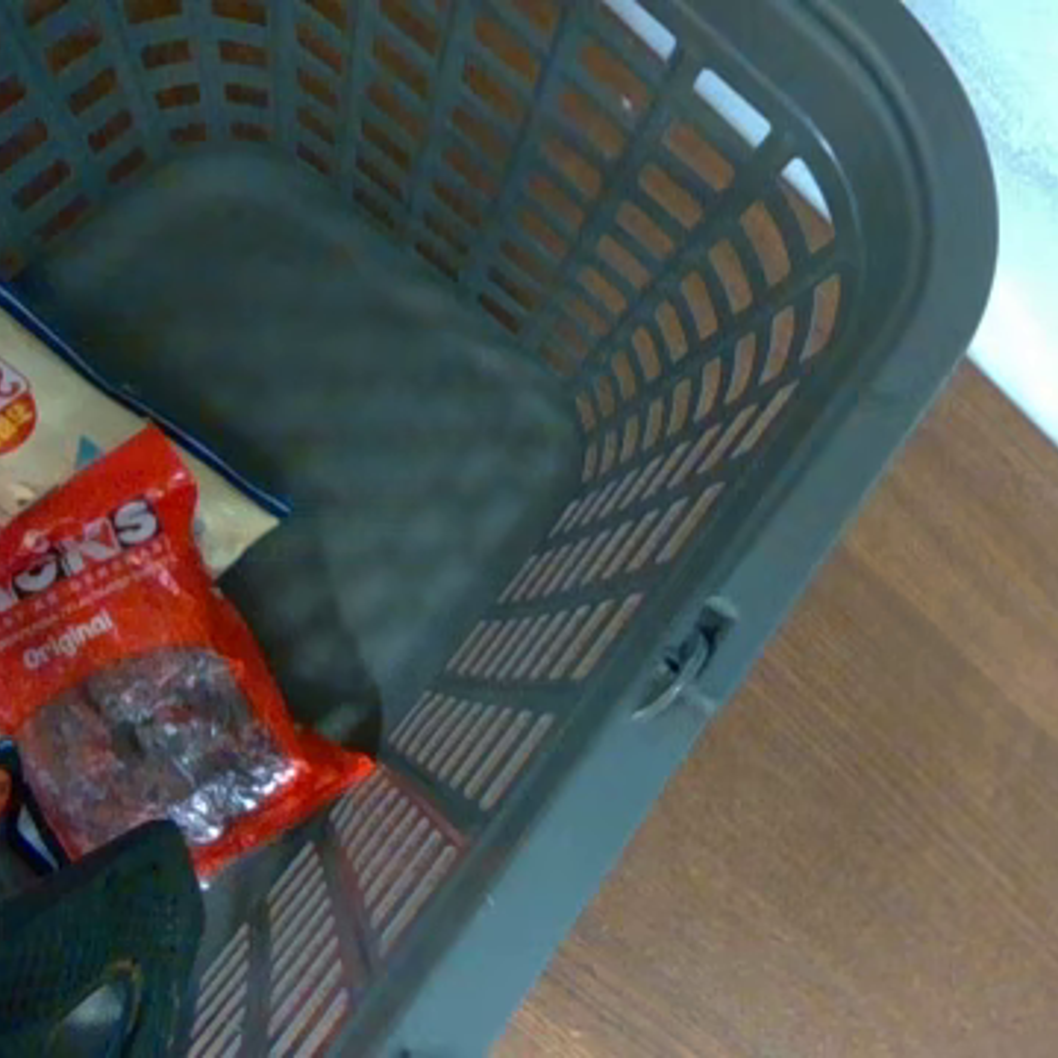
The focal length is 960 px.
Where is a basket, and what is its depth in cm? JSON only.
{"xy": [530, 260], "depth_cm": 38.6}
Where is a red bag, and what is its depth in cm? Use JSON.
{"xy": [77, 630], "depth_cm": 33.3}
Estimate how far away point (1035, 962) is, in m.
0.519
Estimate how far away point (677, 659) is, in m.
0.194
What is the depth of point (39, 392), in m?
0.352
